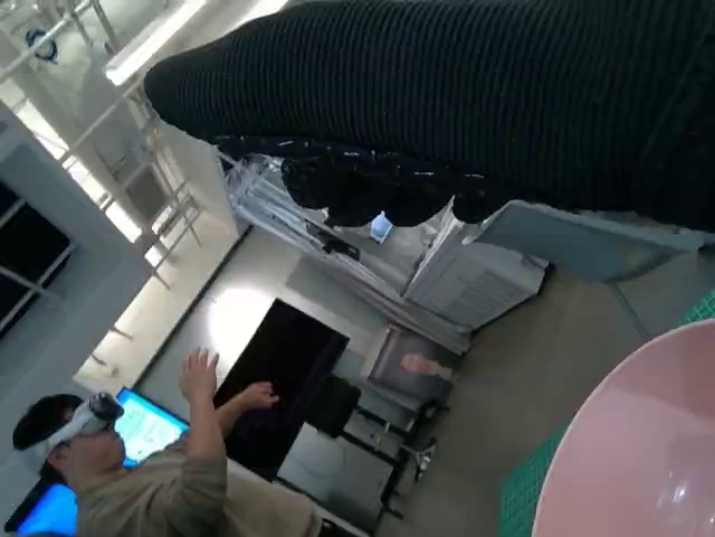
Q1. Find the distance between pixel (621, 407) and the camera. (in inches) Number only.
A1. 11.3

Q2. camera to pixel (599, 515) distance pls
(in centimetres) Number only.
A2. 29.3

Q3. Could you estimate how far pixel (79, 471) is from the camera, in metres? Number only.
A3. 1.045

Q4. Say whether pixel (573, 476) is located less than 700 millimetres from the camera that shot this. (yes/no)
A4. yes

